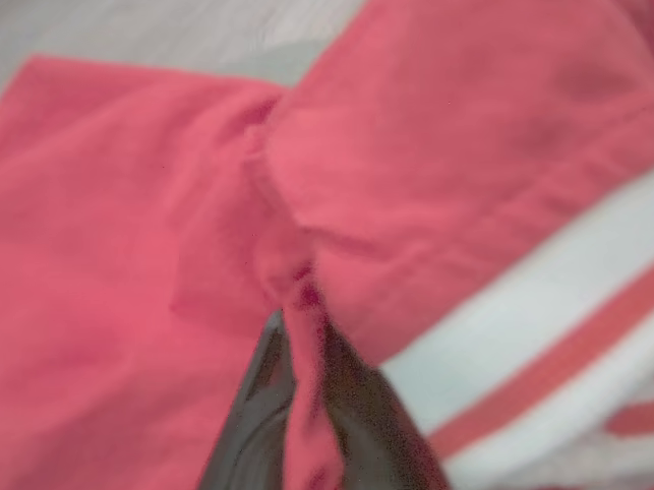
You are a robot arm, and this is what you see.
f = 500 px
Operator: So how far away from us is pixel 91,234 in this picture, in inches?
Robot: Roughly 5.2 inches.
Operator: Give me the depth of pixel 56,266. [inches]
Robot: Roughly 4.9 inches.
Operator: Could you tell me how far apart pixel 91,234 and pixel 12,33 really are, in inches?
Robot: Roughly 54.9 inches.
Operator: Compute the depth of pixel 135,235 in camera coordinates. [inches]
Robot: Roughly 5.2 inches.
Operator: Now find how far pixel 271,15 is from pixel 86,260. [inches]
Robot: Roughly 45.1 inches.
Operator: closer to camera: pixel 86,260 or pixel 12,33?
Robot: Pixel 86,260.
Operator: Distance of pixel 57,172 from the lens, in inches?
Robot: Roughly 5.5 inches.
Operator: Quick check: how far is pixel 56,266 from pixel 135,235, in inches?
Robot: Roughly 0.8 inches.
